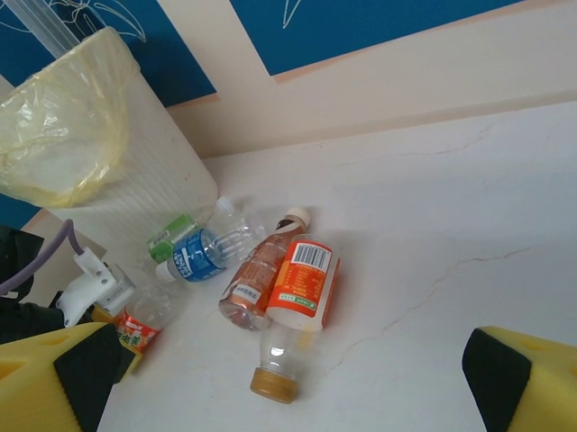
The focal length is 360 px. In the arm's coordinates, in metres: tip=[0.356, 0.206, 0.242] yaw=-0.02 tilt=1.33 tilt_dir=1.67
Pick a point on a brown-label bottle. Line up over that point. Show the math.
Brown-label bottle: pixel (243, 303)
Going straight down, the gripper lands: below the image
Offset right in the image ≈ -0.136 m
Offset up in the image ≈ 0.157 m
Image right, in the arm's axes = (cos(yaw), sin(yaw)) = (cos(-0.02), sin(-0.02)) = (1.000, -0.020)
Image up, in the arm's axes = (-sin(yaw), cos(yaw)) = (0.020, 1.000)
Move = offset right × image right + offset up × image up = -0.136 × (1.000, -0.020) + 0.157 × (0.020, 1.000) = (-0.133, 0.160) m
Goal = tip + move = (0.356, 0.206) + (-0.133, 0.160) = (0.223, 0.366) m
Distance to move = √((-0.133)² + 0.160²) = 0.208 m
Lined up before the move (within 0.02 m)? 0.208 ≥ 0.02, so no
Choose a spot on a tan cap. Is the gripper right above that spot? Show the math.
Tan cap: pixel (269, 384)
Going straight down, the gripper lands: below the image
Offset right in the image ≈ -0.114 m
Offset up in the image ≈ 0.081 m
Image right, in the arm's axes = (cos(yaw), sin(yaw)) = (cos(-0.02), sin(-0.02)) = (1.000, -0.020)
Image up, in the arm's axes = (-sin(yaw), cos(yaw)) = (0.020, 1.000)
Move = offset right × image right + offset up × image up = -0.114 × (1.000, -0.020) + 0.081 × (0.020, 1.000) = (-0.112, 0.083) m
Goal = tip + move = (0.356, 0.206) + (-0.112, 0.083) = (0.244, 0.289) m
Distance to move = √((-0.112)² + 0.083²) = 0.139 m
Lined up (within 0.02 m)? 0.139 ≥ 0.02, so no
